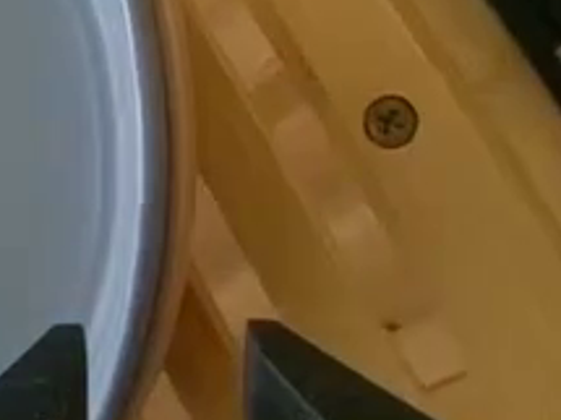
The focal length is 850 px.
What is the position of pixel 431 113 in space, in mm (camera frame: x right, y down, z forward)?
(24, -16, 147)

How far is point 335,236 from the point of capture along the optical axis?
153mm

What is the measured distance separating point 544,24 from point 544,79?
17 mm

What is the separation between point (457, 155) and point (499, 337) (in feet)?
0.10

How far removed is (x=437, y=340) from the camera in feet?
0.49

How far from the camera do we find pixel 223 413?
6.64 inches

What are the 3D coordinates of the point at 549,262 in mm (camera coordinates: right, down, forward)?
(41, 8, 145)

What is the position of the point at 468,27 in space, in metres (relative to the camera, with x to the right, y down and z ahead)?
(0.060, -0.061, 0.305)

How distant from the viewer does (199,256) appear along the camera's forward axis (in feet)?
0.53

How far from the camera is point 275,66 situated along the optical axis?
15.4cm

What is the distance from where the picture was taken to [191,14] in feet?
0.52

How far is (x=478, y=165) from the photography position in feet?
0.48

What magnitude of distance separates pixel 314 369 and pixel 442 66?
76 mm

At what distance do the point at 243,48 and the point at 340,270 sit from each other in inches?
1.70

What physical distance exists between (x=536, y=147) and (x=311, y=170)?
0.17 m

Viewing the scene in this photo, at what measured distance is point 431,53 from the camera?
150mm

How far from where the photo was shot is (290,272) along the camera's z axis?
157 millimetres
